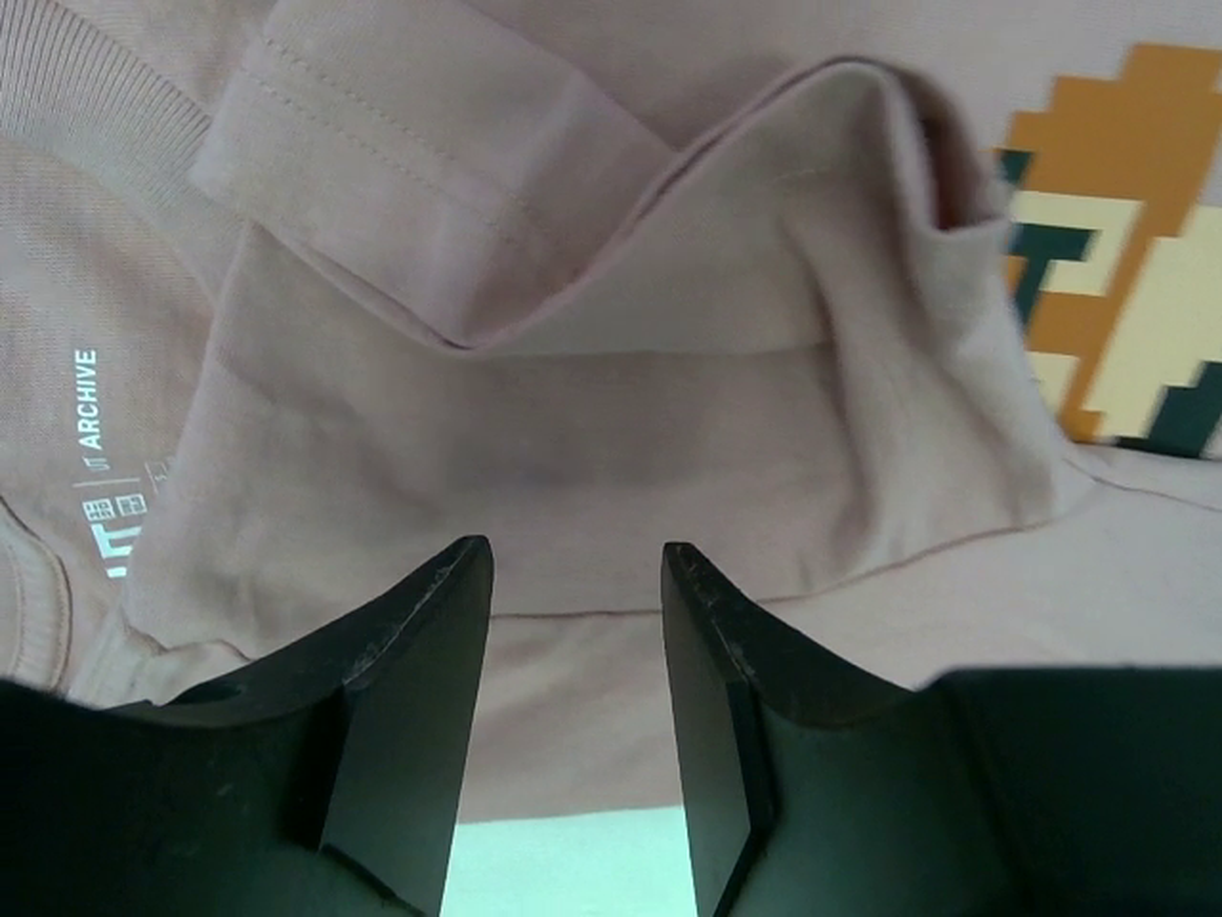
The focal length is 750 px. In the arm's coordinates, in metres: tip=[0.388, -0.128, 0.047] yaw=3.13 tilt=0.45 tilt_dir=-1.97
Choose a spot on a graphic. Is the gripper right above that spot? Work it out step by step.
Graphic: at (1114, 266)
Going straight down, the gripper lands at: (561, 501)
Gap right in the picture ≈ 0.120 m
Gap up in the picture ≈ 0.050 m
Picture right, in the arm's axes = (cos(yaw), sin(yaw)) = (cos(3.13), sin(3.13)) = (-1.000, 0.012)
Picture up, in the arm's axes = (-sin(yaw), cos(yaw)) = (-0.012, -1.000)
Move = gap right × picture right + gap up × picture up = 0.120 × (-1.000, 0.012) + 0.050 × (-0.012, -1.000) = (-0.121, -0.049) m
New position = tip + move = (0.388, -0.128) + (-0.121, -0.049) = (0.267, -0.177) m
Distance to move = √((-0.121)² + (-0.049)²) = 0.131 m
Lined up (within 0.02 m)? 0.131 ≥ 0.02, so no
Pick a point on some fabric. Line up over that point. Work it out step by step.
Fabric: at (426, 272)
Going straight down, the gripper lands at: (561, 501)
Gap right in the picture ≈ -0.025 m
Gap up in the picture ≈ 0.053 m
Picture right, in the arm's axes = (cos(yaw), sin(yaw)) = (cos(3.13), sin(3.13)) = (-1.000, 0.012)
Picture up, in the arm's axes = (-sin(yaw), cos(yaw)) = (-0.012, -1.000)
Move = gap right × picture right + gap up × picture up = -0.025 × (-1.000, 0.012) + 0.053 × (-0.012, -1.000) = (0.024, -0.053) m
New position = tip + move = (0.388, -0.128) + (0.024, -0.053) = (0.412, -0.181) m
Distance to move = √(0.024² + (-0.053)²) = 0.058 m
Lined up before the move (within 0.02 m)? 0.058 ≥ 0.02, so no
